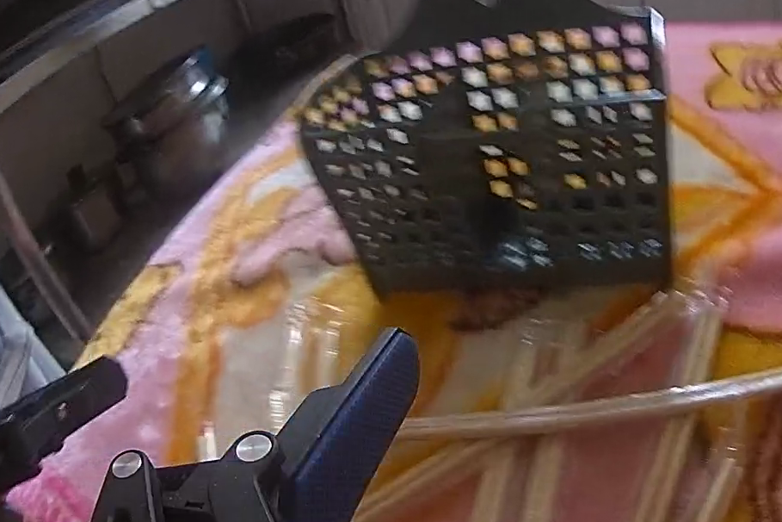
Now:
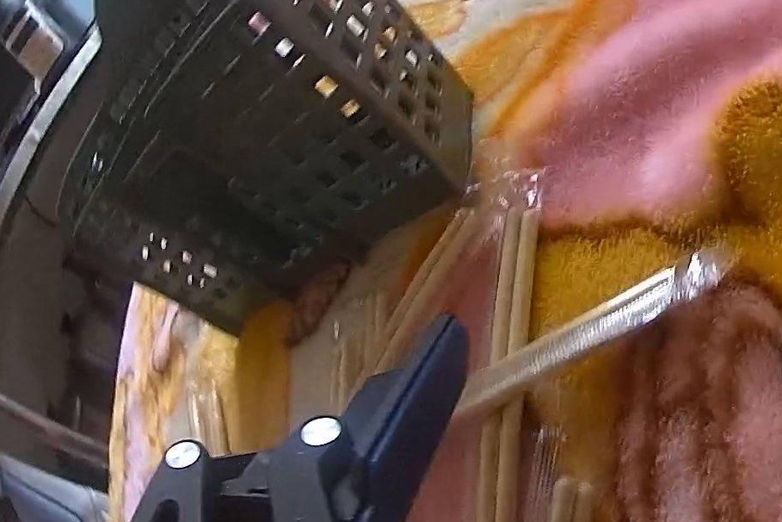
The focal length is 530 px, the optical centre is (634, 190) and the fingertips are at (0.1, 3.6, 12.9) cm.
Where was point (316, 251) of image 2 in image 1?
[530, 271]
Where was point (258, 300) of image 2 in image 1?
[431, 282]
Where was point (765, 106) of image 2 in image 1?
out of view
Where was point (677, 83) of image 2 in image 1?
out of view
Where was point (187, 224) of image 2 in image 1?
[441, 197]
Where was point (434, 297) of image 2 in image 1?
[639, 340]
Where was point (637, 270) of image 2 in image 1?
out of view
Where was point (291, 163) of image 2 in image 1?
[573, 205]
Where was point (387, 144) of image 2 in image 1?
[645, 226]
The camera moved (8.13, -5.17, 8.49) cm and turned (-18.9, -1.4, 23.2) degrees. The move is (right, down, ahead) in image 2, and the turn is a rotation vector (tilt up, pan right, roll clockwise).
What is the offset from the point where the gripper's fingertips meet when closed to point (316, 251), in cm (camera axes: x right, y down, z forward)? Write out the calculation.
Match in image 1: (530, 271)
Lens distortion: too large to triangulate
Estimated depth ≈ 18.4 cm
Right of the camera ≈ -12.8 cm
Down from the camera ≈ 2.5 cm
From the fingertips = (right, down, depth) − fingertips = (-12.8, 2.5, 18.4) − (0.1, 3.6, 12.9) = (-12.9, -1.1, 5.5) cm
If I closed now, would that point be between the fingertips? no
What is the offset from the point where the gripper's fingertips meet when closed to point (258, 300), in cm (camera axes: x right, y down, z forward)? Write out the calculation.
Match in image 1: (431, 282)
Lens distortion: too large to triangulate
Estimated depth ≈ 19.8 cm
Right of the camera ≈ -17.6 cm
Down from the camera ≈ 5.1 cm
From the fingertips = (right, down, depth) − fingertips = (-17.6, 5.1, 19.8) − (0.1, 3.6, 12.9) = (-17.7, 1.5, 6.9) cm
If I closed now, would that point be between the fingertips? no
